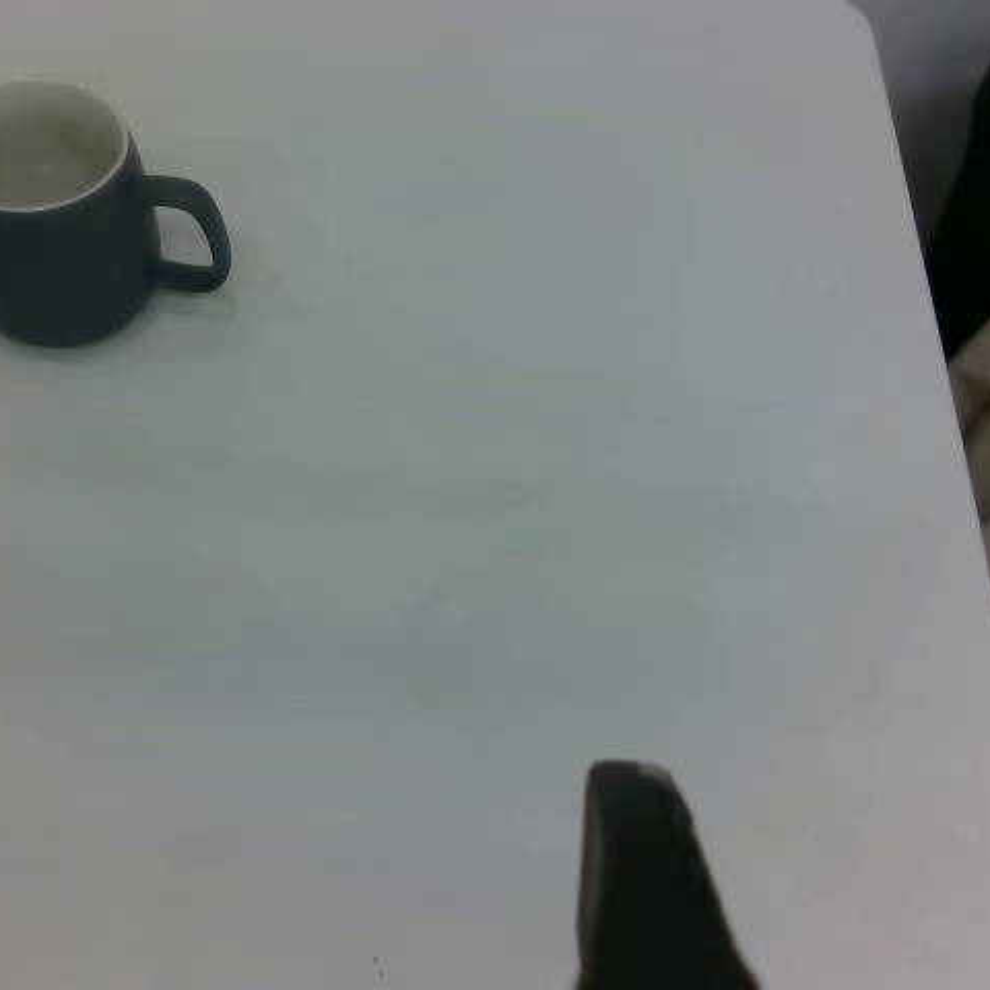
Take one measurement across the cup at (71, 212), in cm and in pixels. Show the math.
Physical span ≈ 11.0 cm
Edges: (15, 82), (121, 326)
Span in pixels = sqrt((121 - 15)^2 + (326 - 82)^2) = 266 px
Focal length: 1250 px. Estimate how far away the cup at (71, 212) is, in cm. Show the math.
Distance from the camera = focal length * physical span / span in pixels = 1250 * 11.0 / 266 = 51.7 cm
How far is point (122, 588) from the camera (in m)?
0.514
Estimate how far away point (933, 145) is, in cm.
89.5
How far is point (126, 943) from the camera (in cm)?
44.6
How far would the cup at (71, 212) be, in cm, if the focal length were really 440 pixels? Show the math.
Distance from the camera = focal length * physical span / span in pixels = 440 * 11.0 / 266 = 18.2 cm
